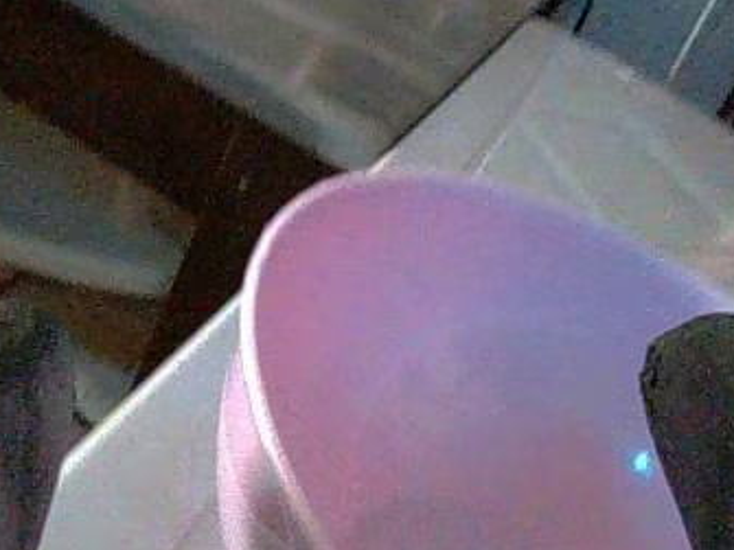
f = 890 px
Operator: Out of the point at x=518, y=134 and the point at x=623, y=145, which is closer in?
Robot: The point at x=518, y=134 sits closer.
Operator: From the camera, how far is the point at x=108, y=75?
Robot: I'd estimate 0.372 m.
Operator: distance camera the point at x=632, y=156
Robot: 0.457 m, roughly.
